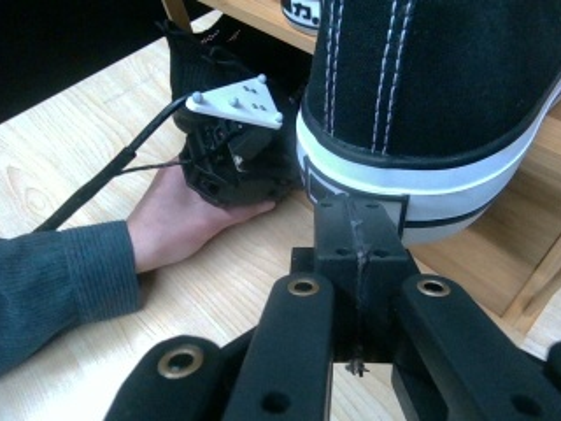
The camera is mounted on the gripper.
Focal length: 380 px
how far the surface at <276, 197> from the surface at <519, 313>
Measure in inches. Use a full sentence. Answer: A string stretched from the surface at <276, 197> to the surface at <519, 313> would measure 8.6 in.
Could you estimate how far the surface at <25, 281> is from the camera? Measure in inches. Use a full sentence. Answer: Looking through the camera, the surface at <25, 281> is about 11.1 in away.
ok so the surface at <274, 185> and the surface at <220, 374>, which one is further away from the camera in this shot
Use a full sentence. Answer: In terms of distance to the camera, between the surface at <274, 185> and the surface at <220, 374> the larger belongs to the surface at <274, 185>.
For the surface at <6, 155> and the surface at <519, 313>, which is farther from the camera? Use a full sentence. Answer: Of the surface at <6, 155> and the surface at <519, 313>, the one with the larger depth is the surface at <6, 155>.
Looking at this photo, is the surface at <276, 197> farther from the camera than the surface at <365, 272>? Return a boolean. Answer: true
